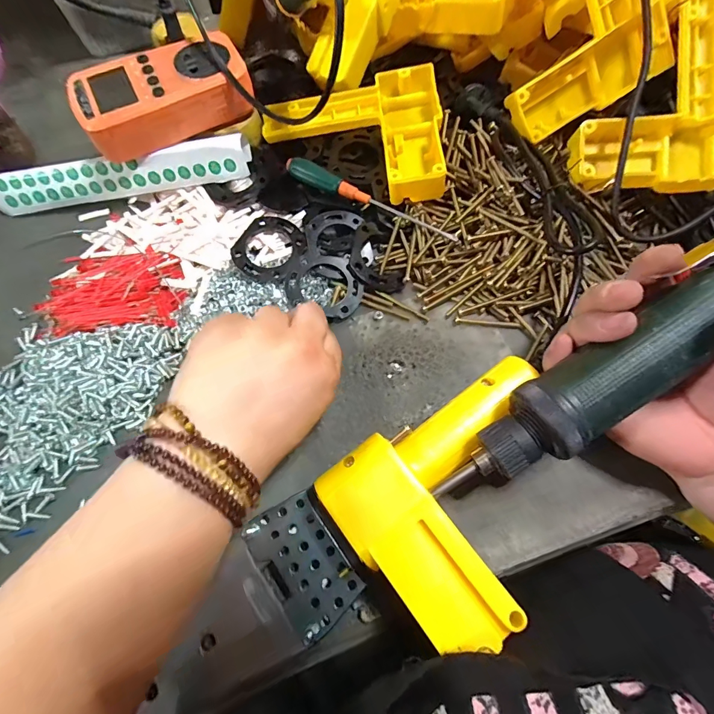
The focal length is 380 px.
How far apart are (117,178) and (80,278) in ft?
0.300

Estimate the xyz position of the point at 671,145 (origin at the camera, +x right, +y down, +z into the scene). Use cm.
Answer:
(24.9, -16.8, 30.1)

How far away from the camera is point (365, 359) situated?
27.4 cm

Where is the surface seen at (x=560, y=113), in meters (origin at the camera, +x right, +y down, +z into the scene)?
(0.175, -0.210, 0.327)

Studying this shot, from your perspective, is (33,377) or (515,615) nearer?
(515,615)

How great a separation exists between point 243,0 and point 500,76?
26.1cm

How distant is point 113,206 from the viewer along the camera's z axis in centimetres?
33.7

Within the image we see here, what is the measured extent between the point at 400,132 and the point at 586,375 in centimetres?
24.8

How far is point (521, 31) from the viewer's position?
0.347m

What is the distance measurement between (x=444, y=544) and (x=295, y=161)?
0.296 m

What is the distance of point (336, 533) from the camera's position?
7.63 inches

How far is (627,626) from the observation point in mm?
173

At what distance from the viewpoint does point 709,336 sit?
7.19 inches

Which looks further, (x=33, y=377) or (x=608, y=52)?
(x=608, y=52)

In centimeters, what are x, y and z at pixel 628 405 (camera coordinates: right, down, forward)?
(13.1, 2.3, 18.3)

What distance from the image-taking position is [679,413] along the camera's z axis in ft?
0.704

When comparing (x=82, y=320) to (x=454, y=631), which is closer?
(x=454, y=631)

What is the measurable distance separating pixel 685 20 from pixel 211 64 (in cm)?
35.2

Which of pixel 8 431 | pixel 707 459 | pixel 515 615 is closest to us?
pixel 515 615

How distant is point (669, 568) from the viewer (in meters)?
0.195

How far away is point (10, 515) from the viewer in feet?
0.795

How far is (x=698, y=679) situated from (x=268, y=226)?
0.349 meters

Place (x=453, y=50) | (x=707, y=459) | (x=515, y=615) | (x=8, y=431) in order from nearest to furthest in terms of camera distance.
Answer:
(x=515, y=615)
(x=707, y=459)
(x=8, y=431)
(x=453, y=50)
